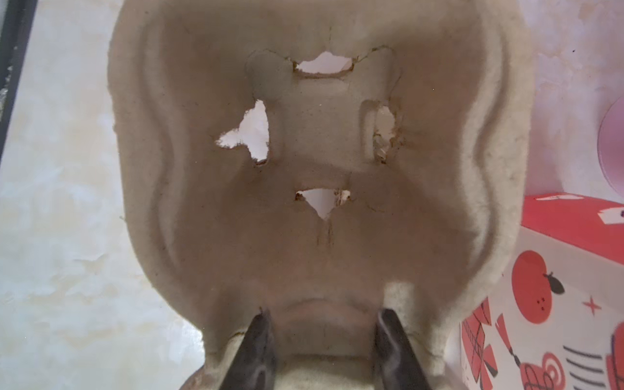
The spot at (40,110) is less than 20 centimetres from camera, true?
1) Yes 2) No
2
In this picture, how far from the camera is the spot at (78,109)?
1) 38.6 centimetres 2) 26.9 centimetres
2
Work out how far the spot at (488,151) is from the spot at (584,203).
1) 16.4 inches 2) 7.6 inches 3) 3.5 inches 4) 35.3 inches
2
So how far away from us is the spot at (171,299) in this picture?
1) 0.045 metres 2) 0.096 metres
2
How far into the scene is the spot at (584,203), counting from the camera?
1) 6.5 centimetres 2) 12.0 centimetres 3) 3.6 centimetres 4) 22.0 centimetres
4
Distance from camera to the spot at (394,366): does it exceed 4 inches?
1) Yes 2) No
2
